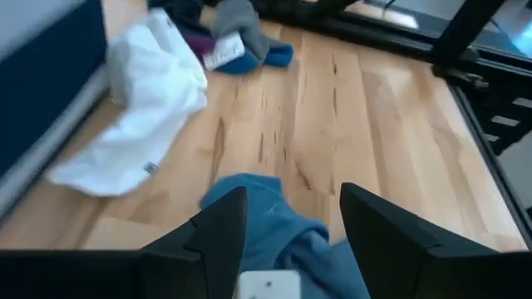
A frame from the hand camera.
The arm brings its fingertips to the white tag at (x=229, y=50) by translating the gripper 5.6 centimetres left, 6.0 centimetres up and 24.1 centimetres forward.
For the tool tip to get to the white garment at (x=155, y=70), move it 10.7 centimetres left, 4.3 centimetres up and 14.3 centimetres forward.
